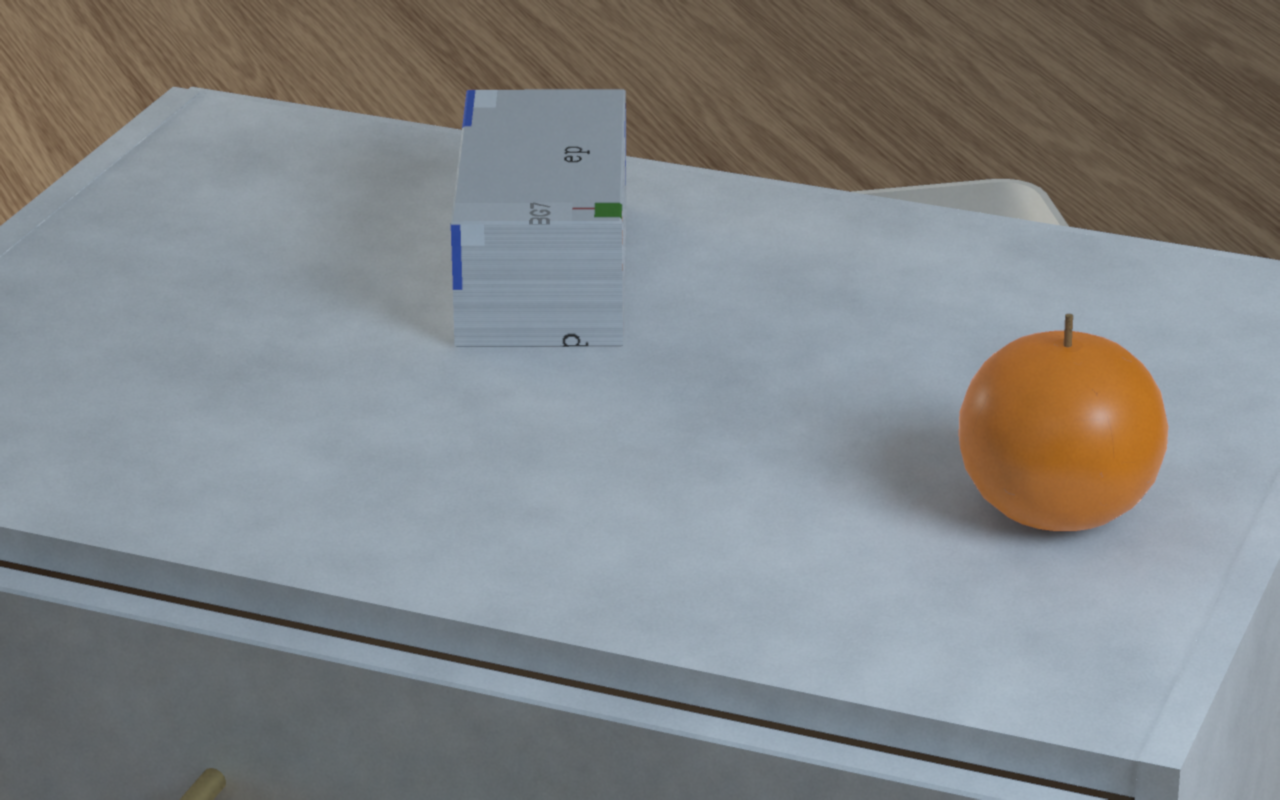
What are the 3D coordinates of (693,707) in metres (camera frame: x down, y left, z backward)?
(0.104, -0.018, -1.265)

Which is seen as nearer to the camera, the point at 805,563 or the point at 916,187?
the point at 805,563

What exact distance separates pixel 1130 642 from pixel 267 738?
259mm

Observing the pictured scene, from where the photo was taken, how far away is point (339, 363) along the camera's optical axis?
123.1 centimetres

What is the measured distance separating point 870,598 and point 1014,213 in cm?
106.5

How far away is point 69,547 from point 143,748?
0.066m

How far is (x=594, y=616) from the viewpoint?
3.581 ft

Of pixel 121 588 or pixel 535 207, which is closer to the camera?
pixel 535 207

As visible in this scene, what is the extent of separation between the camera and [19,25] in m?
2.457

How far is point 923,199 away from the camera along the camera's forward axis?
2129 mm

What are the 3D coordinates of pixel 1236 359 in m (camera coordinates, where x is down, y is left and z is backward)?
(-0.013, -0.196, -1.230)

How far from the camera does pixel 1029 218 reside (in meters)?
2.135

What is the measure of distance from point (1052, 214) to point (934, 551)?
3.264 ft

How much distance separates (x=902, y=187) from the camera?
212.7cm

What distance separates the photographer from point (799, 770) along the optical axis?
41.46 inches

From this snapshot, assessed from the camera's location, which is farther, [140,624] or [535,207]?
[535,207]

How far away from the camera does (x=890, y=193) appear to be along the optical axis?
212.3 cm
